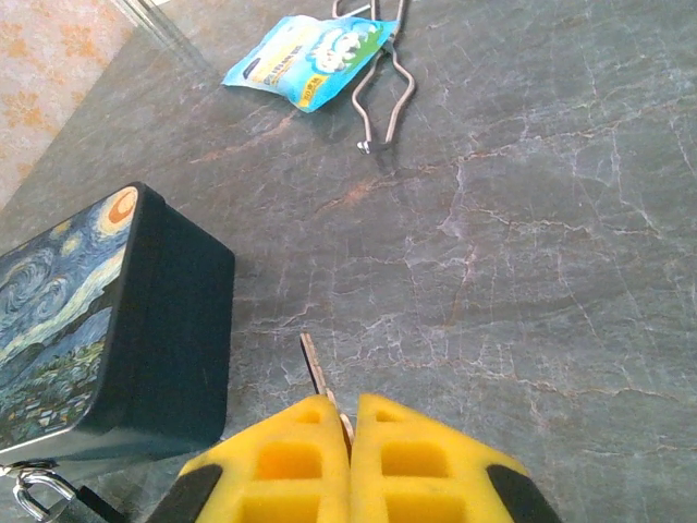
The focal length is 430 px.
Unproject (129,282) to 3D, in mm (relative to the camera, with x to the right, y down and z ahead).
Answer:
(-99, 11, 187)

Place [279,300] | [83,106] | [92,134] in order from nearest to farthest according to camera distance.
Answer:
[279,300], [92,134], [83,106]

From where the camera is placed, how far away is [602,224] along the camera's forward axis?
175mm

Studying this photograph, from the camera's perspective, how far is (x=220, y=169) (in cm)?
33.6

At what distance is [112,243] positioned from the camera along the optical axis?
20.5 cm

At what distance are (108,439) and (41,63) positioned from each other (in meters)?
0.686

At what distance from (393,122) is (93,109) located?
49.4cm

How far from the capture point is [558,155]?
0.657 feet

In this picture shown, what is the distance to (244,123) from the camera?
35.2cm

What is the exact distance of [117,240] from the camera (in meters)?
0.204

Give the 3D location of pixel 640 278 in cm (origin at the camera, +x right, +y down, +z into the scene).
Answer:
(10.8, 0.8, 15.9)

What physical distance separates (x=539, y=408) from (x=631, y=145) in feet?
0.399

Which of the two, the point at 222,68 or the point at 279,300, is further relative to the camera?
the point at 222,68

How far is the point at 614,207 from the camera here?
17.6 cm

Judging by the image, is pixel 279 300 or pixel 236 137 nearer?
pixel 279 300

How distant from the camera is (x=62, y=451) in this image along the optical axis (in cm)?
17.4

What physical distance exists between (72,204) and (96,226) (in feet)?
0.908
